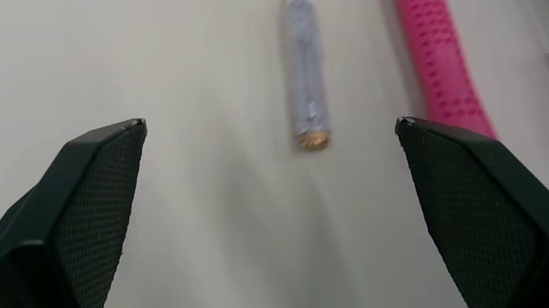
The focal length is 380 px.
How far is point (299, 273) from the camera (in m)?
0.128
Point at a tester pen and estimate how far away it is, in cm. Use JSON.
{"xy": [303, 75], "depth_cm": 15.5}
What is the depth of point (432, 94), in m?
0.145
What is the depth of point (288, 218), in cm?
13.8
